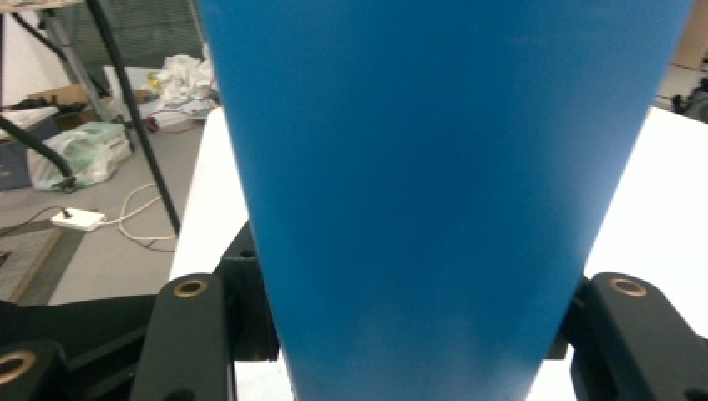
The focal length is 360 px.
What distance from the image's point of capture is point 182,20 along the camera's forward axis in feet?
9.52

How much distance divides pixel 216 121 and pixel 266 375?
47.1 cm

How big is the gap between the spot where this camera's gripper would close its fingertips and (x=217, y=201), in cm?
30.5

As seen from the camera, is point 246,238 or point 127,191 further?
point 127,191

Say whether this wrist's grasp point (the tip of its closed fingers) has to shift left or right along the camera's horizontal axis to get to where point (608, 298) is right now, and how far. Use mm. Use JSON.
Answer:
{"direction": "right", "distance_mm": 40}

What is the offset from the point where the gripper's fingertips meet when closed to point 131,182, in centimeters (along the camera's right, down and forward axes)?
(-130.3, -10.7, 198.7)

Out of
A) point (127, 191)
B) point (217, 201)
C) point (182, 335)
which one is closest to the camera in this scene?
point (182, 335)

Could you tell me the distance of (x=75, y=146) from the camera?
224.6 cm

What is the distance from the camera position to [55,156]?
2105mm

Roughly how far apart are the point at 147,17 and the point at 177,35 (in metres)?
0.24

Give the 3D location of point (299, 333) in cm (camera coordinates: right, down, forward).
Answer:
(-1.0, 2.4, 6.6)

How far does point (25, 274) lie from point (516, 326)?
1.95 m

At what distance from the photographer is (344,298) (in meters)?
0.06

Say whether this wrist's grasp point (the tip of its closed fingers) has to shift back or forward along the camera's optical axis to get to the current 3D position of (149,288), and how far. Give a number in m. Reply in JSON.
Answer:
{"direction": "forward", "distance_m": 1.193}

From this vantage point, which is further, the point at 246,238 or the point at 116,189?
the point at 116,189

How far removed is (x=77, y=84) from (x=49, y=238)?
1.76 metres

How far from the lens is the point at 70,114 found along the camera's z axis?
2.64m

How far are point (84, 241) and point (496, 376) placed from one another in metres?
2.00

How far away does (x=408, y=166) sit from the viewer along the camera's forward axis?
1.75 inches

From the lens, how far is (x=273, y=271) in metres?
0.06

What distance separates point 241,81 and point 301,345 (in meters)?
0.05

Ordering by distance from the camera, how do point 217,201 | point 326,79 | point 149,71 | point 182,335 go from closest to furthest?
point 326,79 < point 182,335 < point 217,201 < point 149,71

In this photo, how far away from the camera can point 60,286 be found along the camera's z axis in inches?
54.39

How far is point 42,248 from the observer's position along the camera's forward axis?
1603 mm

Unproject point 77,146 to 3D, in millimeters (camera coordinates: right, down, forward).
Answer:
(-1722, -337, 2248)

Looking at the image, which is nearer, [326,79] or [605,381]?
[326,79]

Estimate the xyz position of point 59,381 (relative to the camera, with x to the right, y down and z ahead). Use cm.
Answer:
(-4.8, 2.9, 5.8)
